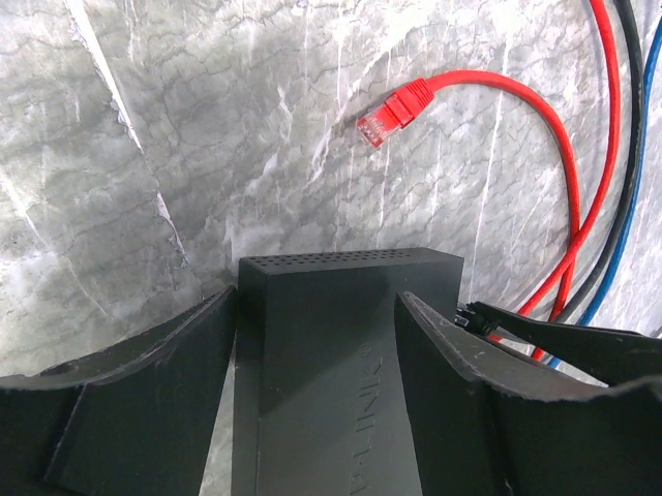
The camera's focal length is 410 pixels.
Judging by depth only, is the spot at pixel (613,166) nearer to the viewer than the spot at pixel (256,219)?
No.
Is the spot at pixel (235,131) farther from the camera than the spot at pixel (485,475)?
Yes.
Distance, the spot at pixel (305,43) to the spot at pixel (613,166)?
25.7 centimetres.
